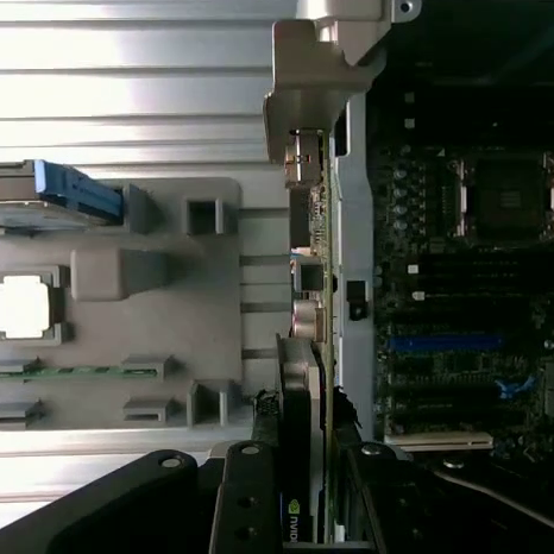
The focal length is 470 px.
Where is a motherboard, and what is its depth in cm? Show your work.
Position in the image: (517, 245)
Opposite edges: (514, 90), (514, 453)
Size in pixels = 453 − 90 = 363 px
True size ≈ 30.1 cm
Depth = focal length × true size ÷ size in pixels = 470 × 30.1 ÷ 363 = 39.0 cm
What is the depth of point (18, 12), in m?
0.388
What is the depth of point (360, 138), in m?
0.245
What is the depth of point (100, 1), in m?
0.388
